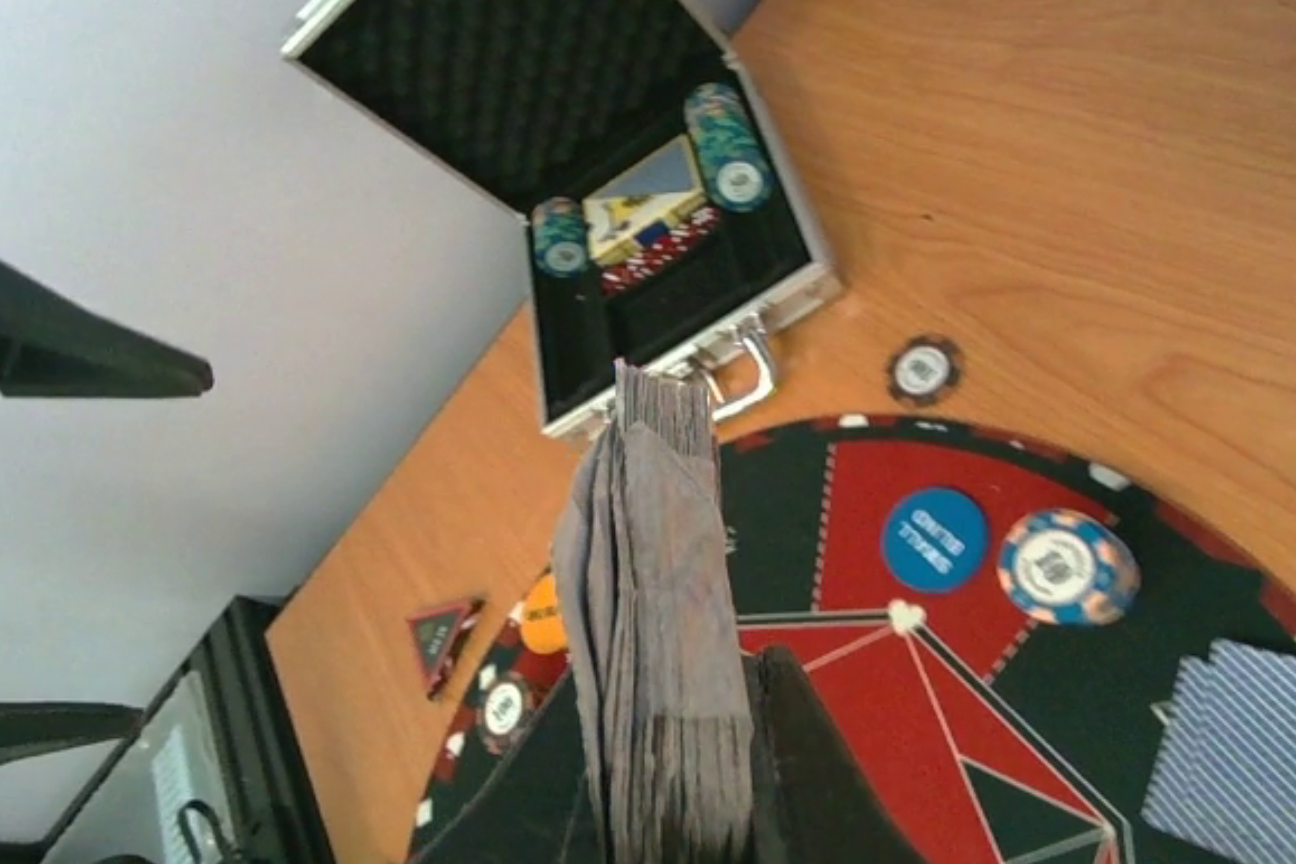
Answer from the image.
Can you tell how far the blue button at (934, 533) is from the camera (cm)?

Depth: 40.1 cm.

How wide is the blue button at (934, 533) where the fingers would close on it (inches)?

Best guess: 1.9 in.

